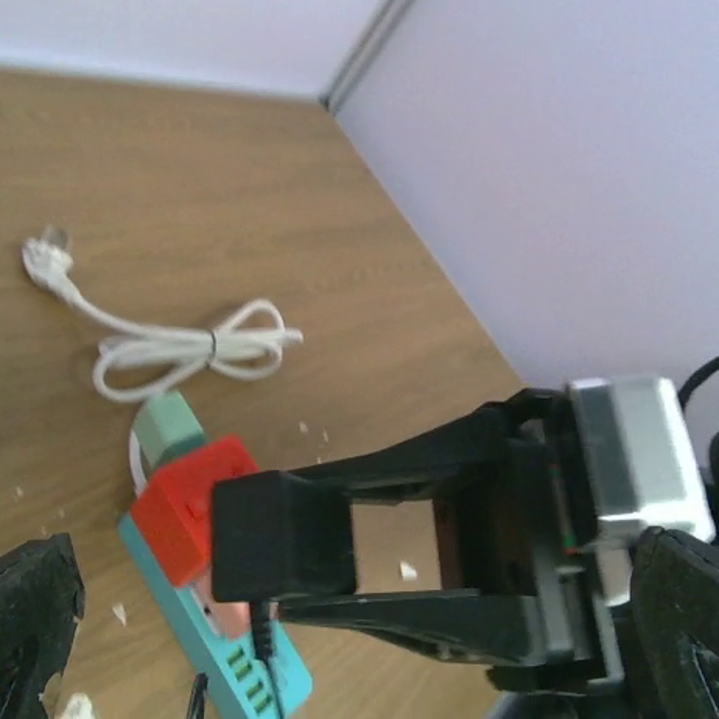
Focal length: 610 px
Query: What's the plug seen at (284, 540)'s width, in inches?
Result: Approximately 1.3 inches.
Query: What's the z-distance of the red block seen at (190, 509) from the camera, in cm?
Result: Approximately 33.6 centimeters.
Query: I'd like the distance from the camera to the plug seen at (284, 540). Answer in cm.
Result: Approximately 16.8 centimeters.
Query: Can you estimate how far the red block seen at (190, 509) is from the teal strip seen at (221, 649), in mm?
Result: Approximately 96 millimeters.
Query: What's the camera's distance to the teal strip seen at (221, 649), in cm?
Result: Approximately 36.3 centimeters.
